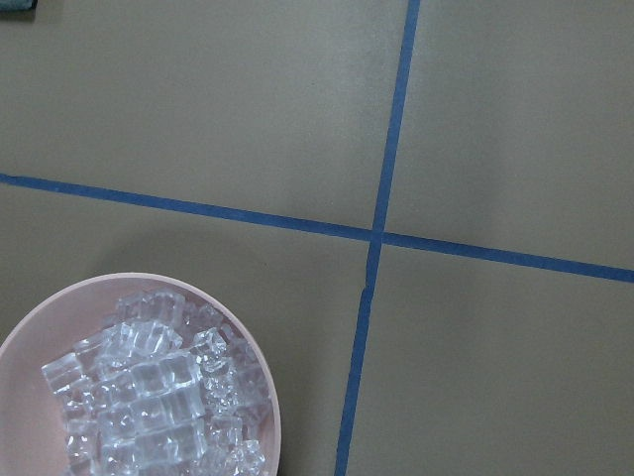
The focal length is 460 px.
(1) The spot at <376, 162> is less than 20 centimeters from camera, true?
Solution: no
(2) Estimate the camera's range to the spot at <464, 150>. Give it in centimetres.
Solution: 39.1
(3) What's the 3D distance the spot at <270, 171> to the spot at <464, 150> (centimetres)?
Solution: 16.7
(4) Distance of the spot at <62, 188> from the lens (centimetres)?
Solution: 41.5
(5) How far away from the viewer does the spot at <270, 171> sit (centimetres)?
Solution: 40.2
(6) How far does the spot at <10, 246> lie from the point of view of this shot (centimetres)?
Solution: 41.3
